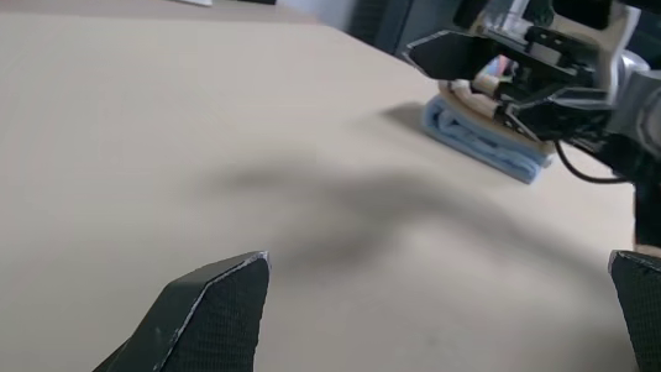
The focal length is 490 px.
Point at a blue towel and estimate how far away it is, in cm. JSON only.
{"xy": [514, 158], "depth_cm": 53.9}
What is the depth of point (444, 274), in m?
0.315
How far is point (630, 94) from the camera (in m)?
0.328
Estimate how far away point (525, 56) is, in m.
0.291
